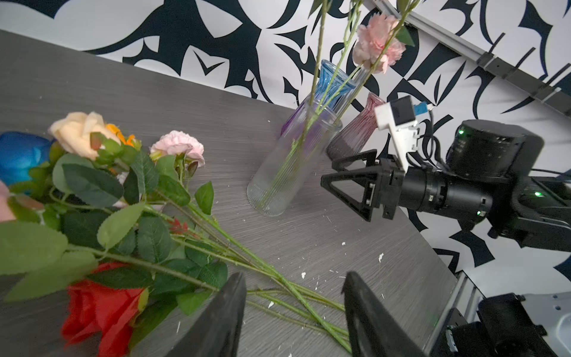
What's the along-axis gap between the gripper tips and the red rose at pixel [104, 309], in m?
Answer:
about 0.036 m
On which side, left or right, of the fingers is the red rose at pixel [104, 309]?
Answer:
left
